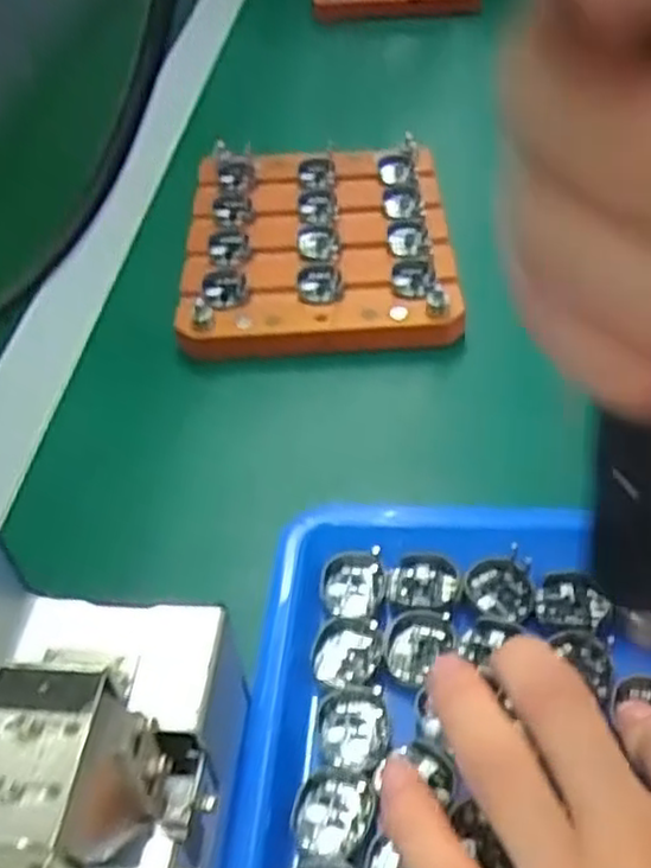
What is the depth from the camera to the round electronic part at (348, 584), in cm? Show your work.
Opposite edges: (352, 551), (352, 619)
Real size across the line of sight ≈ 2.6 cm
Size in the image = 619 - 551 = 68 px
Focal length ≈ 850 px
Depth = focal length × real size / size in the image = 850 × 2.6 / 68 = 32.5 cm
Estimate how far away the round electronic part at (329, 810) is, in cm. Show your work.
Opposite edges: (332, 771), (332, 859)
Real size across the line of sight ≈ 2.8 cm
Size in the image = 859 - 771 = 88 px
Depth = focal length × real size / size in the image = 850 × 2.8 / 88 = 27.0 cm
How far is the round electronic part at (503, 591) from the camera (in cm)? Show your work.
Opposite edges: (464, 591), (534, 591)
Real size across the line of sight ≈ 2.7 cm
Size in the image = 534 - 464 = 70 px
Depth = focal length × real size / size in the image = 850 × 2.7 / 70 = 32.8 cm
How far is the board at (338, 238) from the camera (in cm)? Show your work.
Opposite edges: (176, 307), (466, 307)
Real size across the line of sight ≈ 16.8 cm
Size in the image = 466 - 176 = 290 px
Depth = focal length × real size / size in the image = 850 × 16.8 / 290 = 49.2 cm
